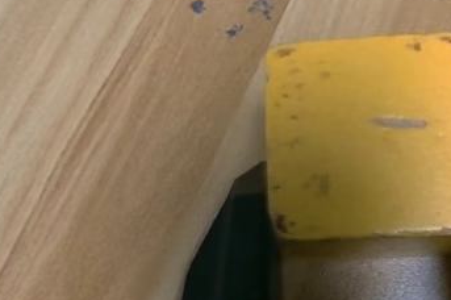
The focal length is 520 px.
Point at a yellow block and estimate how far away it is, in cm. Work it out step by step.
Location: (379, 149)
Opposite edges: (376, 36), (383, 235)
Span in pixels = sqrt((383 - 376)**2 + (235 - 36)**2) = 199 px
True span ~ 4.0 cm
Distance = focal length * true span / span in pixels = 520 * 4.0 / 199 = 10.5 cm
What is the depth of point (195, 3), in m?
0.150
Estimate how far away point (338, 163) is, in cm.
9.9
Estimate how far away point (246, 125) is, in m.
0.139
